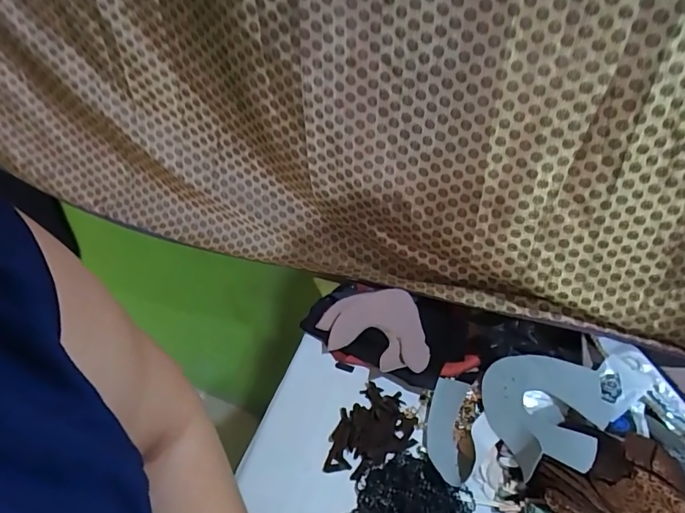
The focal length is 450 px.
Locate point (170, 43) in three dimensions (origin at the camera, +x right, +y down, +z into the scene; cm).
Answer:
(-30.5, -37.8, 80.0)

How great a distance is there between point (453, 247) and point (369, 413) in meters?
0.31

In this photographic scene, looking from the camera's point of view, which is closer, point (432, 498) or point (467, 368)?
point (432, 498)

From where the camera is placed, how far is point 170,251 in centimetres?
129.6

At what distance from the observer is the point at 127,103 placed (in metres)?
0.90

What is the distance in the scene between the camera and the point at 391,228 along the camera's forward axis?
81.7 cm

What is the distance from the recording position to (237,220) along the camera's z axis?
97.3 centimetres

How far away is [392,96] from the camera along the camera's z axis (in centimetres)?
67.4

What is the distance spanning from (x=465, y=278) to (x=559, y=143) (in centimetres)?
31.7

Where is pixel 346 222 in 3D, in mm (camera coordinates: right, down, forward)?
(8, -65, 868)

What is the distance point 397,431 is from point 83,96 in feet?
2.85

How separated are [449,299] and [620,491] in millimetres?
378

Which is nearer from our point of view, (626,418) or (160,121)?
(626,418)

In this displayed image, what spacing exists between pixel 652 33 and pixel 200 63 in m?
0.67

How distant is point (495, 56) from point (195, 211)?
687 mm

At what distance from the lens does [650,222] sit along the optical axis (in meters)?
0.64

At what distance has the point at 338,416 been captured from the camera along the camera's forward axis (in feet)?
2.23

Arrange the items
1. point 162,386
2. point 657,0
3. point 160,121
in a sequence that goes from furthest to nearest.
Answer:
point 160,121 > point 657,0 > point 162,386

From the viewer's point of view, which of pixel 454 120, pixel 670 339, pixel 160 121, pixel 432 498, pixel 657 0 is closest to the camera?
pixel 657 0

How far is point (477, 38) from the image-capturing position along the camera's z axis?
57.3cm

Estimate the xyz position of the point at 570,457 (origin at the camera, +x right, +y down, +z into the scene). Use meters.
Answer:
(0.299, 0.263, 0.592)

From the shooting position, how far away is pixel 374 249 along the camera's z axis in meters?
0.91

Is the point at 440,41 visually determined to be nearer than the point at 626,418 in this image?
Yes
